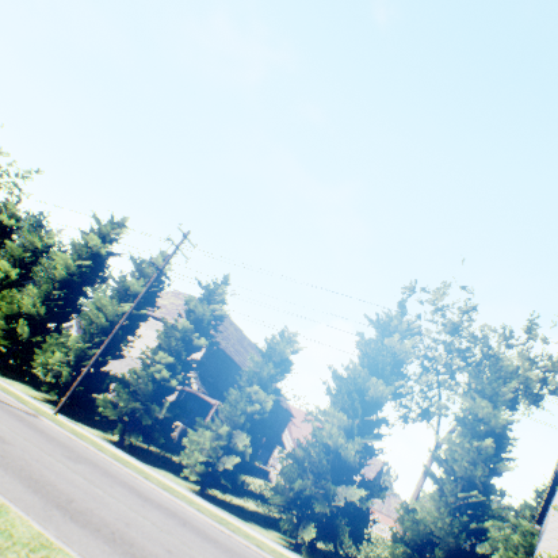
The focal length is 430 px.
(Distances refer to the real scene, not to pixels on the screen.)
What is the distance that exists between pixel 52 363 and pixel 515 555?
5003 cm

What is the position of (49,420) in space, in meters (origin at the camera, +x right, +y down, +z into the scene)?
(-9.57, 6.11, 19.93)

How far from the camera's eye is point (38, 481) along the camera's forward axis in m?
10.4

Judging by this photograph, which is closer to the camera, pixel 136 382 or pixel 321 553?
pixel 321 553

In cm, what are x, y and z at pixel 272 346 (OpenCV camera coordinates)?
(-15, 355, 2280)

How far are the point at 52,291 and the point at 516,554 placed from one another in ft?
172

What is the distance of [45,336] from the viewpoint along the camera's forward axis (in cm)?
3035

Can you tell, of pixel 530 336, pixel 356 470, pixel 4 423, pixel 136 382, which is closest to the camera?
pixel 4 423

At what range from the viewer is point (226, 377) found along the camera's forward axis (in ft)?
120

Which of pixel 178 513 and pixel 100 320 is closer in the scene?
pixel 178 513

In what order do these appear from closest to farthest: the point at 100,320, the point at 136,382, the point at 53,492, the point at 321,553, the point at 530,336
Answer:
1. the point at 53,492
2. the point at 321,553
3. the point at 136,382
4. the point at 100,320
5. the point at 530,336

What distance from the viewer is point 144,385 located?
23987mm

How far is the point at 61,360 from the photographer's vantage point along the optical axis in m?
26.4

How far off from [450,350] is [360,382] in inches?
626

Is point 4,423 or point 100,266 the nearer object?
point 4,423

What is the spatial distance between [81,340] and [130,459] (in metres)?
8.89

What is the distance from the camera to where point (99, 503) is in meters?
10.9

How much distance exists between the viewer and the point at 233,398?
851 inches

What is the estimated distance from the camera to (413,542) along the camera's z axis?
1598 cm

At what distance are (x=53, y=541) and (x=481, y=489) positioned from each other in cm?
1520

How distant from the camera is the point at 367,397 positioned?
763 inches

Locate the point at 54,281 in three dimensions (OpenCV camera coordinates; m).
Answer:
(-14.83, 0.24, 31.97)

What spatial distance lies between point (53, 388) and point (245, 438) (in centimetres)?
1198
